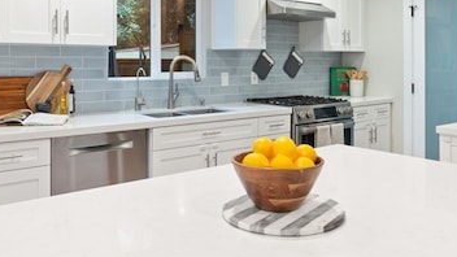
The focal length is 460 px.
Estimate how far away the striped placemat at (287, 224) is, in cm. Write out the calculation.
Edge pixels: (222, 217), (345, 215)
Real size ≈ 29.5 cm
Size in the image = sqrt((345 - 222)^2 + (217 - 215)^2) = 123 px
Distance = focal length * real size / size in the image = 460 * 29.5 / 123 = 110.3 cm
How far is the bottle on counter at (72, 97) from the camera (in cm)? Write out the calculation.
Edge pixels: (72, 81), (72, 114)
Real size ≈ 22.8 cm
Size in the image = 114 - 81 = 33 px
Distance = focal length * real size / size in the image = 460 * 22.8 / 33 = 317.8 cm
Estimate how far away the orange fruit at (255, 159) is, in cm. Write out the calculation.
Edge pixels: (242, 160), (269, 162)
Real size ≈ 6.8 cm
Size in the image = sqrt((269 - 242)^2 + (162 - 160)^2) = 27 px
Distance = focal length * real size / size in the image = 460 * 6.8 / 27 = 115.9 cm
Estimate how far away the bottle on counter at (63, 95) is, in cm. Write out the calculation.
Edge pixels: (64, 81), (62, 114)
Real size ≈ 22.6 cm
Size in the image = sqrt((64 - 62)^2 + (114 - 81)^2) = 33 px
Distance = focal length * real size / size in the image = 460 * 22.6 / 33 = 315.0 cm
